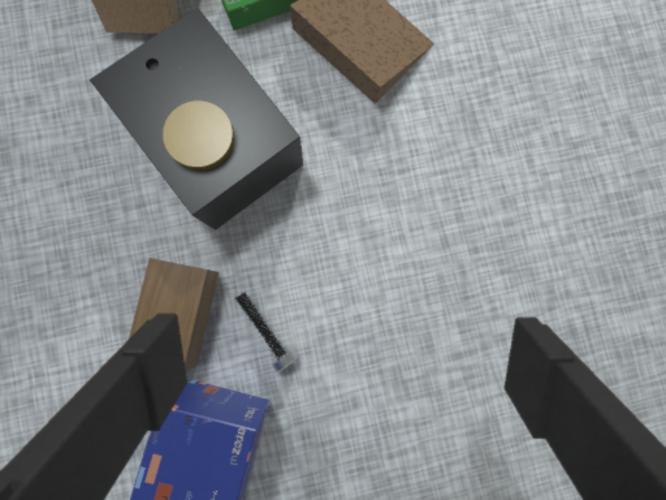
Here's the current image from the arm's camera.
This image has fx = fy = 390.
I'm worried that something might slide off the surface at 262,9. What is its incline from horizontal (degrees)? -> about 90 degrees
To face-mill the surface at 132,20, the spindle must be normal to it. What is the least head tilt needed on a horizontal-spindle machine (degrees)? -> about 25 degrees
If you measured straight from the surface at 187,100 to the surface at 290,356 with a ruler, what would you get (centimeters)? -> about 18.3 centimetres
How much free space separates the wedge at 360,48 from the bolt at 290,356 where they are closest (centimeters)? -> about 17.9 centimetres
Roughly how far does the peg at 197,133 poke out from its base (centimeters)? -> about 0.7 centimetres
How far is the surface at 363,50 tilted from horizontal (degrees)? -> about 20 degrees
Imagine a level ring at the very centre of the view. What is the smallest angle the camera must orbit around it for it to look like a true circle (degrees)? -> about 7 degrees
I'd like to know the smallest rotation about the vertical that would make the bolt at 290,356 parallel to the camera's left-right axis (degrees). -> about 54 degrees
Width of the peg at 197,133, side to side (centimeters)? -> about 4.2 centimetres
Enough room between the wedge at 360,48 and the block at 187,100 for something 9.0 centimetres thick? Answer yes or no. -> no
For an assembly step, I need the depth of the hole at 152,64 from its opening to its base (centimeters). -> about 0.5 centimetres
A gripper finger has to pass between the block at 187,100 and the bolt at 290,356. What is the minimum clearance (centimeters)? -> about 5.3 centimetres
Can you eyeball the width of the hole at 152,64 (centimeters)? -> about 0.8 centimetres
